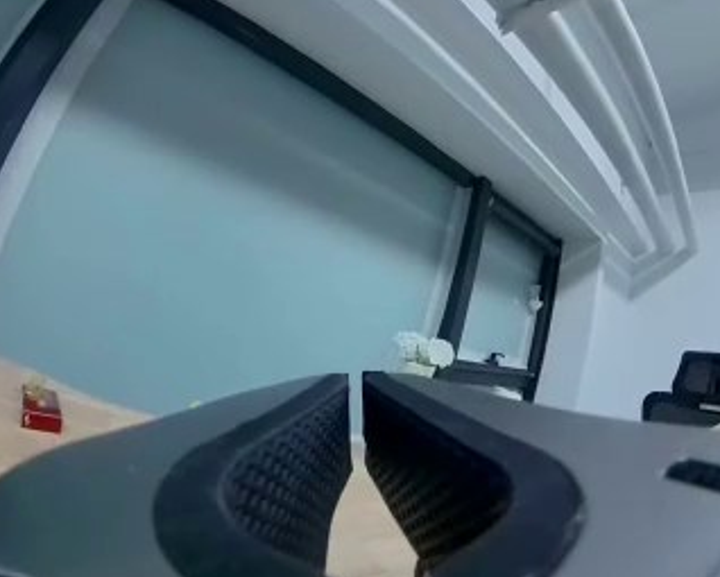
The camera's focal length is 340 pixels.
Range to the point at (x=626, y=383), in centimetres?
221.8 centimeters
Guess how far the point at (x=75, y=125) is from the lens. Answer in centimetres.
62.9 centimeters
The point at (x=87, y=290) or the point at (x=469, y=116): which one is nearer the camera?
The point at (x=87, y=290)
Find the depth of the point at (x=535, y=220). Answer in centimetres.
177.3 centimeters
camera to the point at (x=447, y=290) distance pls
Answer in centimetres.
145.2 centimeters
How far are the point at (x=114, y=48) and the point at (x=626, y=383) from each other, in centimetres?
334.6 centimeters
The point at (x=447, y=290) and the point at (x=87, y=290): distance, in centimetres?
127.1 centimeters
